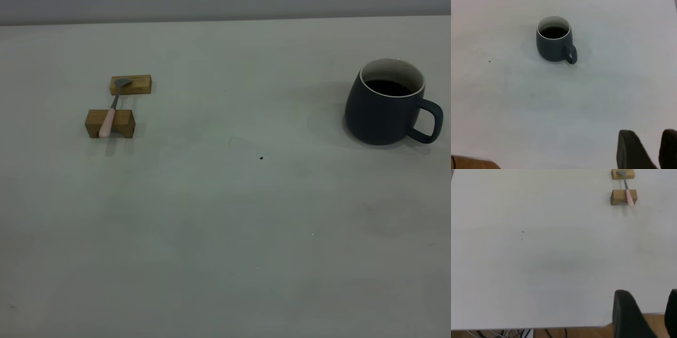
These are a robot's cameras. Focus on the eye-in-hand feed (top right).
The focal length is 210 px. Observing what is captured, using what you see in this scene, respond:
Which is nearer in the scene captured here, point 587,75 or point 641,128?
point 641,128

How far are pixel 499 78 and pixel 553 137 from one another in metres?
0.205

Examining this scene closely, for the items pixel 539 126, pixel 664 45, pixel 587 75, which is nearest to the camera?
pixel 539 126

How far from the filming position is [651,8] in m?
0.691

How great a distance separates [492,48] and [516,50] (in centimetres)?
6.7

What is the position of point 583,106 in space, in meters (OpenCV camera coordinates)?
(0.052, 0.049, 0.512)

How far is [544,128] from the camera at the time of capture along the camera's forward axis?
483 millimetres

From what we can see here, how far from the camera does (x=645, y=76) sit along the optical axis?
22.12 inches

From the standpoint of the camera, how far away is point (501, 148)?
1.500ft

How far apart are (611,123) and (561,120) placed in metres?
0.115

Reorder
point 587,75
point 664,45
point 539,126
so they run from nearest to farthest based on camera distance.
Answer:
1. point 539,126
2. point 587,75
3. point 664,45

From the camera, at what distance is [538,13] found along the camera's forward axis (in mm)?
664

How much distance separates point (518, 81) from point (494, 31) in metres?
0.186

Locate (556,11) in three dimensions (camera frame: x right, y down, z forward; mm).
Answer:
(-16, -234, 670)

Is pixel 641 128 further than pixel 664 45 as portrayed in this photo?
No

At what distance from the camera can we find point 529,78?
546 millimetres

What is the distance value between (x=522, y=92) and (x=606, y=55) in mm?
252

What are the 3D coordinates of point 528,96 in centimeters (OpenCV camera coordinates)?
(-8.1, 2.4, 52.1)

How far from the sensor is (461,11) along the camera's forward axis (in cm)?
65.3

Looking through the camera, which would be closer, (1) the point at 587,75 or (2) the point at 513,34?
(1) the point at 587,75

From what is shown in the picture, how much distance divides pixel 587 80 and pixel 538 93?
0.129 meters

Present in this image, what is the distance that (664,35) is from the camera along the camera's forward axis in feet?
2.085

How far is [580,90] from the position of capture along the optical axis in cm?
53.5
